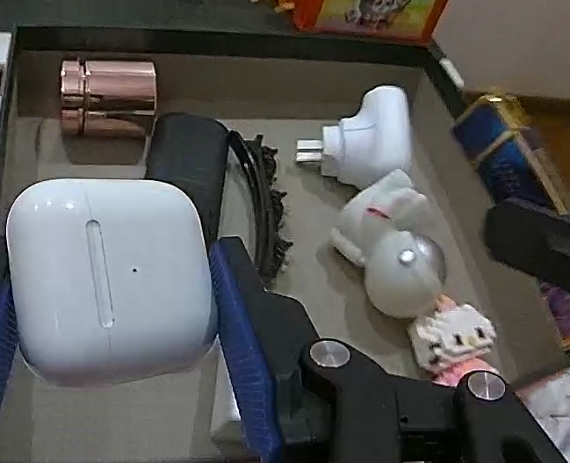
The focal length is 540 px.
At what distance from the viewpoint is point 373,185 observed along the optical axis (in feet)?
0.920

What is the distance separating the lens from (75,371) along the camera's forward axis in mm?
91

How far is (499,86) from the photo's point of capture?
1.706m

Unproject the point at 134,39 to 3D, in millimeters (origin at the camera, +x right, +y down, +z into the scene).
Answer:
(-84, -109, 285)

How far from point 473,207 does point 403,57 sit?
11.5cm

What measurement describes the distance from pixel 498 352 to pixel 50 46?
1.039 ft

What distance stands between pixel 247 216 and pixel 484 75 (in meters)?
1.571

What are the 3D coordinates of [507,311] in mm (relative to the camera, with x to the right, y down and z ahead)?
(135, 52, 305)

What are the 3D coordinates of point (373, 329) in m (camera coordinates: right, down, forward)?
(0.049, 0.052, 0.284)

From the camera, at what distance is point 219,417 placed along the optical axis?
0.225 metres

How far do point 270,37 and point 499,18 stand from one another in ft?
4.563

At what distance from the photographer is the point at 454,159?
0.349m

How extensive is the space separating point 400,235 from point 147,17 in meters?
0.775

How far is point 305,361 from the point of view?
3.41 inches

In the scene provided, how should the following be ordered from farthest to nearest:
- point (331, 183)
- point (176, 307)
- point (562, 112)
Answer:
point (562, 112), point (331, 183), point (176, 307)

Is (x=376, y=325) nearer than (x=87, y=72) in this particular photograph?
No

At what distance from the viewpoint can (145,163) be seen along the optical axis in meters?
0.296

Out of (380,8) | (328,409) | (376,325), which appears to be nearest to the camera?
(328,409)

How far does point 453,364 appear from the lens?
0.260 meters

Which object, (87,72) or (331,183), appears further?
(331,183)

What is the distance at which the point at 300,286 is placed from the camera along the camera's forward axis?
11.21 inches

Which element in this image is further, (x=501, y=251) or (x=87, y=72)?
(x=87, y=72)
